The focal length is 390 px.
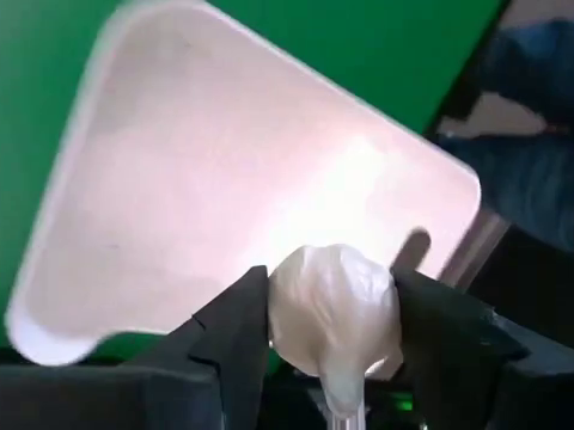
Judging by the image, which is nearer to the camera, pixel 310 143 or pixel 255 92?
pixel 255 92

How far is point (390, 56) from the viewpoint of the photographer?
250 millimetres

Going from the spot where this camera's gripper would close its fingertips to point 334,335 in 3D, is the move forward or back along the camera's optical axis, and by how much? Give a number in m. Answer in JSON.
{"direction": "back", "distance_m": 0.019}

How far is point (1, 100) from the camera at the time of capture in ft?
0.566

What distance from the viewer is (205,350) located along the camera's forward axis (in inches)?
2.43

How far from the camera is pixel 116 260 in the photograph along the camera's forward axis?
227 millimetres

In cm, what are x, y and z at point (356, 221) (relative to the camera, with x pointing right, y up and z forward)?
(5.1, -0.5, 28.0)

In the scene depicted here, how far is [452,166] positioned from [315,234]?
0.108 m

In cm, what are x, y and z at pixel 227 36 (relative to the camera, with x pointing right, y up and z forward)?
(-3.1, 9.2, 20.1)

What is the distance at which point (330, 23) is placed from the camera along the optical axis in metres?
0.223

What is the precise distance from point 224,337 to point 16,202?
17.8 cm

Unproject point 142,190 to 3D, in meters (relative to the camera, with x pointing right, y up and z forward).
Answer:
(-0.080, 0.014, 0.216)

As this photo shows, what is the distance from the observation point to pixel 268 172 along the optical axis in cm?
24.6

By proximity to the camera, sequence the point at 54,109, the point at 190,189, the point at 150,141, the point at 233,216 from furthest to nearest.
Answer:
the point at 233,216 > the point at 190,189 > the point at 150,141 > the point at 54,109

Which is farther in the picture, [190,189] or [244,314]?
[190,189]

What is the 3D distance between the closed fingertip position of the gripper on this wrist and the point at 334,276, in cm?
1.8

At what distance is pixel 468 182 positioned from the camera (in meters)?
0.210

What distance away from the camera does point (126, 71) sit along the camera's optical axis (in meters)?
0.188

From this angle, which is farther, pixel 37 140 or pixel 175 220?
pixel 175 220

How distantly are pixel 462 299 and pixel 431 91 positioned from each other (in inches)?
9.18

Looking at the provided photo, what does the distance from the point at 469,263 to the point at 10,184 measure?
1.868m

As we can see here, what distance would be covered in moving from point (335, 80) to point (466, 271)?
1.753 m

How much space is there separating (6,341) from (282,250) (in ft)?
0.568

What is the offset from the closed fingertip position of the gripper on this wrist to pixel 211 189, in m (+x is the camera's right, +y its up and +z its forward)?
(-0.057, 0.036, 0.125)

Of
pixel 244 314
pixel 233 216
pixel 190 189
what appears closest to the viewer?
pixel 244 314

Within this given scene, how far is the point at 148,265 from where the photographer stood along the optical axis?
23.7 cm

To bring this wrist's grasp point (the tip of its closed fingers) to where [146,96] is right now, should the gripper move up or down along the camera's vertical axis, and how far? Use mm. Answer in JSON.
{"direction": "up", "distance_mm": 80}
